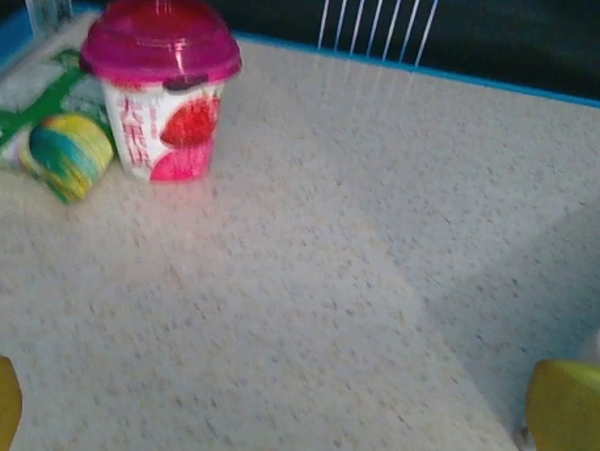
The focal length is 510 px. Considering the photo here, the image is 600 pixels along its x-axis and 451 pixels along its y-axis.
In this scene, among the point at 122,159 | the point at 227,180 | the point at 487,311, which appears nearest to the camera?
the point at 487,311

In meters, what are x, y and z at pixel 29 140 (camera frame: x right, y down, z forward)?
(-0.187, -0.058, 0.337)

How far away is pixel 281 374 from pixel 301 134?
8.72 inches

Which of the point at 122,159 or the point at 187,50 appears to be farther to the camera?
the point at 122,159

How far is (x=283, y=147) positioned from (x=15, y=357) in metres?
0.24

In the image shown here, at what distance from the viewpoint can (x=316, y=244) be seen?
1.125ft

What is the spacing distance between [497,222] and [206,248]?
213mm

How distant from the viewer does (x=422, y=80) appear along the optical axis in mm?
527

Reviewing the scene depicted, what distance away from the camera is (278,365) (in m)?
0.28

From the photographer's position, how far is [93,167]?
34.1cm

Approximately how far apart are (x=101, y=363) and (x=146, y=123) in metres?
0.15

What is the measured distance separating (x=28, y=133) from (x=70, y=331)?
6.09 inches

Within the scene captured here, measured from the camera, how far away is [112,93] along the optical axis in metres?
0.30

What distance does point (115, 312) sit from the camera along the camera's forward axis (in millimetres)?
284

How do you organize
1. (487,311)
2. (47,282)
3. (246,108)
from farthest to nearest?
1. (246,108)
2. (487,311)
3. (47,282)

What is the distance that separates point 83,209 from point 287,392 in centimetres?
18.3

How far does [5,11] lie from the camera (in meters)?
0.51

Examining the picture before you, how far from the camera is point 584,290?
34.8 cm

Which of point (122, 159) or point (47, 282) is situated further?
point (122, 159)

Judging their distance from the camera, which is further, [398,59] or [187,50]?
[398,59]

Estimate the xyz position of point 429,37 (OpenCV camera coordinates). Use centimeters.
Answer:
(13.9, -20.4, 55.3)

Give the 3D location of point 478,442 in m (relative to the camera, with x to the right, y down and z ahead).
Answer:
(0.088, 0.107, 0.264)

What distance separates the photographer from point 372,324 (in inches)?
11.98
